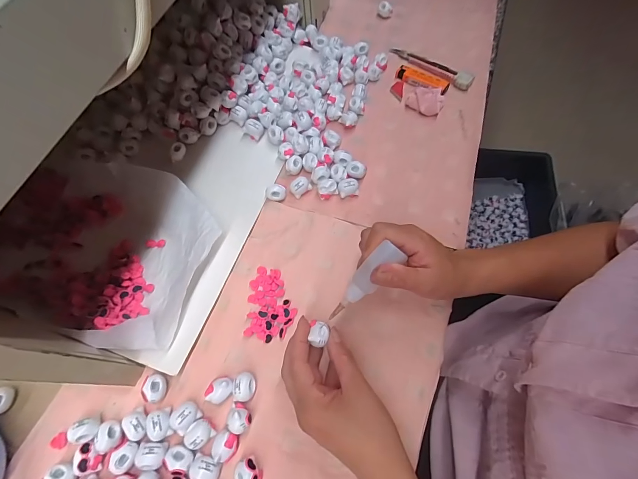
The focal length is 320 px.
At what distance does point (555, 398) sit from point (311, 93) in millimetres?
451

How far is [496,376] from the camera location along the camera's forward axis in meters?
0.331

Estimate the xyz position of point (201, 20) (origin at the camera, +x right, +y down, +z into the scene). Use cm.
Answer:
(-17.1, -31.8, 47.1)

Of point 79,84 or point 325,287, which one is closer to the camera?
point 79,84

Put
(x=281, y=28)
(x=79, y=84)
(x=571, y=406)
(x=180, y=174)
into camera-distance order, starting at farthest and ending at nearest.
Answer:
1. (x=281, y=28)
2. (x=180, y=174)
3. (x=571, y=406)
4. (x=79, y=84)

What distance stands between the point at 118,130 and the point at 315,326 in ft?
1.282

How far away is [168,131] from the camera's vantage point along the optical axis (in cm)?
44.8

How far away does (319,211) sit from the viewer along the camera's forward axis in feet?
1.352

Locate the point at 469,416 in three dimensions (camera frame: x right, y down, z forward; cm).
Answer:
(16.5, 19.3, 35.4)

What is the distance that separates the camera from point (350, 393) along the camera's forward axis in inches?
10.77

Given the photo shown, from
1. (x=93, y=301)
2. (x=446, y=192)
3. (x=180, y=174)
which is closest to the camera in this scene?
(x=93, y=301)

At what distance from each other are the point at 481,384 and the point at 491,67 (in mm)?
476

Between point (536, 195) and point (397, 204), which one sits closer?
point (397, 204)

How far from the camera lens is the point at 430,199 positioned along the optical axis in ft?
1.355

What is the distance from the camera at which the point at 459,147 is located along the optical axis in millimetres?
443

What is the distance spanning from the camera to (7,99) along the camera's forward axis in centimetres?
16.7

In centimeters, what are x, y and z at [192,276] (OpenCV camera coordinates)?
(-13.3, 3.9, 34.0)

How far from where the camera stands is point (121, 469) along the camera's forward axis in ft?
0.953

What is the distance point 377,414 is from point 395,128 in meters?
0.369

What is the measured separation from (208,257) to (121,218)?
146 mm

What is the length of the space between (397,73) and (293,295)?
378mm

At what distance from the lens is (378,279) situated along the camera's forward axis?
0.272 m

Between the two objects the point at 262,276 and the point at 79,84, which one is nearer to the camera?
the point at 79,84
